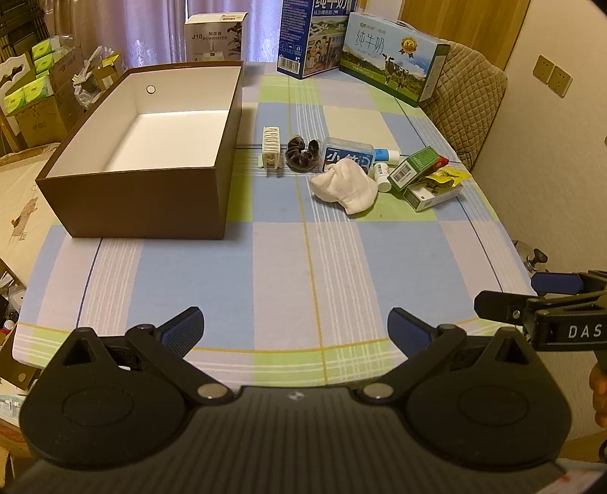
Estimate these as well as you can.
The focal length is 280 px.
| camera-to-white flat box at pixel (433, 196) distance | 16 in. |
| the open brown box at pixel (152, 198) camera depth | 11 in. |
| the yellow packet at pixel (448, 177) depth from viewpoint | 16 in. |
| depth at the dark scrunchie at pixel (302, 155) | 17 in. |
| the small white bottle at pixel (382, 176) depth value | 17 in. |
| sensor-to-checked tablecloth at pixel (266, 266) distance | 13 in. |
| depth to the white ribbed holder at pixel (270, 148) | 16 in. |
